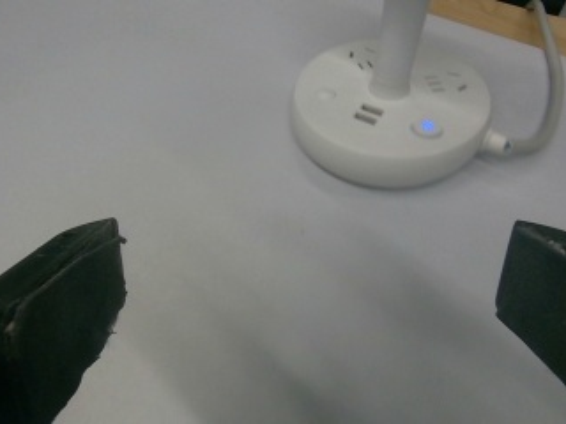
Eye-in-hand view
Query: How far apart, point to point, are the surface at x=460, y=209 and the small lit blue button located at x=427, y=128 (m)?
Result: about 0.049 m
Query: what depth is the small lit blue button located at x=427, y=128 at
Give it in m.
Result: about 0.210 m
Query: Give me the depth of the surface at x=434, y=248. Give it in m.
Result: about 0.201 m
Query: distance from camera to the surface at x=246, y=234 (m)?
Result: about 0.211 m
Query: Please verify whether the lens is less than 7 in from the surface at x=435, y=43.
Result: no
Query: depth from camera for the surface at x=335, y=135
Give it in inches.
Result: about 8.3 in
